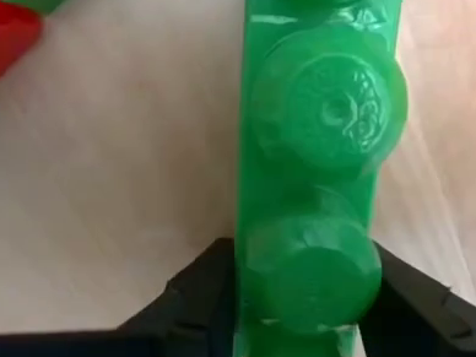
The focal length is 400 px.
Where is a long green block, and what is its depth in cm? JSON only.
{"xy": [324, 109], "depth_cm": 6.5}
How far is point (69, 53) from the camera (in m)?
0.092
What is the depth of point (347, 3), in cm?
7.3
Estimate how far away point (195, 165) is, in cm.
10.2
